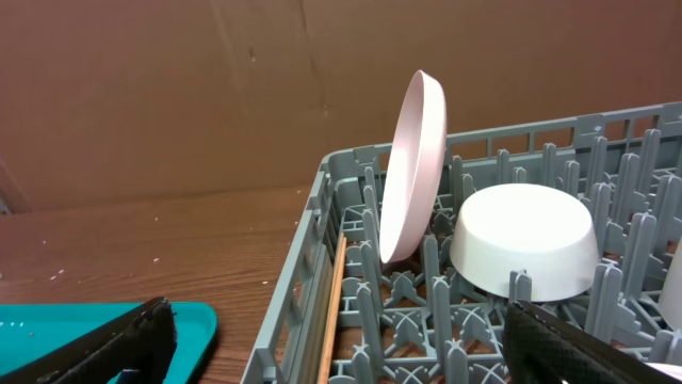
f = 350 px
**Question:** Distance from camera to the surface at (253, 127): does it exceed 100 cm? Reply YES or NO.
**Answer:** NO

**Question:** Where along the depth axis is the surface at (286, 354), counting from the camera? Reply in plain English.
**Answer:** The surface at (286, 354) has a depth from the camera of 22.3 cm.

**Question:** Measure how far the surface at (643, 139) and the surface at (274, 54) are from each other. Reply in plain English.
**Answer:** A string stretched from the surface at (643, 139) to the surface at (274, 54) would measure 50.5 cm.

**Question:** Estimate depth: the surface at (328, 292). Reply in plain English.
**Answer:** The image puts the surface at (328, 292) at a depth of 33.5 cm.

